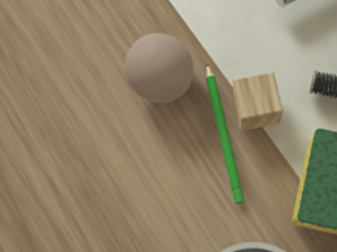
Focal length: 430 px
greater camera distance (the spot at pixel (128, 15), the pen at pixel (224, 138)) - The spot at pixel (128, 15)
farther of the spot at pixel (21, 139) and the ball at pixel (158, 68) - The spot at pixel (21, 139)
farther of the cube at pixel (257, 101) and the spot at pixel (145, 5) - The spot at pixel (145, 5)
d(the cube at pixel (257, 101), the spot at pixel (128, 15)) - 14.9 centimetres
